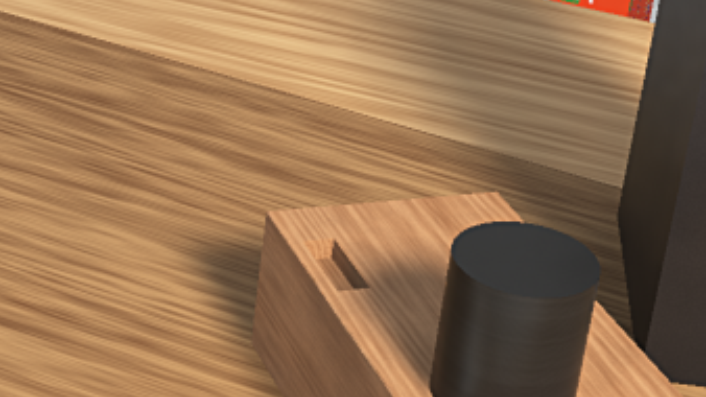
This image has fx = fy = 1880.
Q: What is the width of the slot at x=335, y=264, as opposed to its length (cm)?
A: 1
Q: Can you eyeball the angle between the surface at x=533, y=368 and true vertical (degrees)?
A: 0
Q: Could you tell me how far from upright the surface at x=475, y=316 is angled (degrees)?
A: 0
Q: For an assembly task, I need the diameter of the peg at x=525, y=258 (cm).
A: 4
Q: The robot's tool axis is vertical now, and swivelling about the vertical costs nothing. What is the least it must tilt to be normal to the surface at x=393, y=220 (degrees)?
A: 0
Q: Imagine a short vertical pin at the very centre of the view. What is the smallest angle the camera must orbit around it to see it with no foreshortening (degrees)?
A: 28
